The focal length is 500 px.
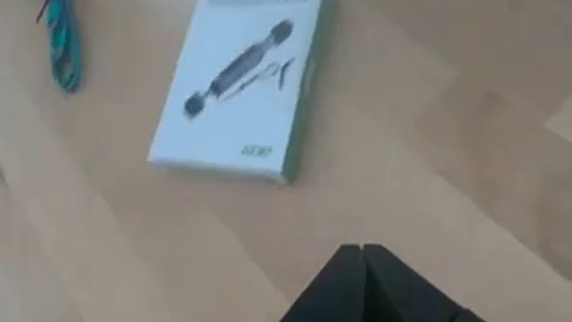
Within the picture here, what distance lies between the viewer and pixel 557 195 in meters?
0.212

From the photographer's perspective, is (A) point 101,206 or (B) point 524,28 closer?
(B) point 524,28

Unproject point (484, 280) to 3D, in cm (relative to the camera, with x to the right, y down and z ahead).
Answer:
(8.6, 5.2, 21.0)

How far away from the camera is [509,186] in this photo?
0.729 ft

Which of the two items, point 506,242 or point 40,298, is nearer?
point 506,242

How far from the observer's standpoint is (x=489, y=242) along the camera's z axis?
0.216m

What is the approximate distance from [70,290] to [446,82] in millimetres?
242

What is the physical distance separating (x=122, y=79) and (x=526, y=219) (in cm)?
26.9

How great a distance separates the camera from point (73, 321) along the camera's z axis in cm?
28.7

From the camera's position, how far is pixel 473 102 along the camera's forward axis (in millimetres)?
246

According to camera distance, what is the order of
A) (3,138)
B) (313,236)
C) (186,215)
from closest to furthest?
(313,236) → (186,215) → (3,138)

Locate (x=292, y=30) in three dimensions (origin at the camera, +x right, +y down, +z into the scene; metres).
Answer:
(0.004, -0.073, 0.287)

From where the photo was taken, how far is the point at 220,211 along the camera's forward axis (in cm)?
27.8

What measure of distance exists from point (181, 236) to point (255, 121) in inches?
2.99

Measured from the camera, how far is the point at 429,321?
0.227 ft

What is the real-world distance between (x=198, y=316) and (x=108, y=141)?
13.8 centimetres

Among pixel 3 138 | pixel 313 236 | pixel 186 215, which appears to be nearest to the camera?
pixel 313 236

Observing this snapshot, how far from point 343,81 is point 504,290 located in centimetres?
13.8

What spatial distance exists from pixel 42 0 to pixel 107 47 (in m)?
0.101

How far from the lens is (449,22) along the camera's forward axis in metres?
0.270

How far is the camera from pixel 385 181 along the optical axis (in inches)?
9.72

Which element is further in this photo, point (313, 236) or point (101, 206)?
point (101, 206)

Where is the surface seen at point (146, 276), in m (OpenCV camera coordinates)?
(-0.077, 0.064, 0.280)
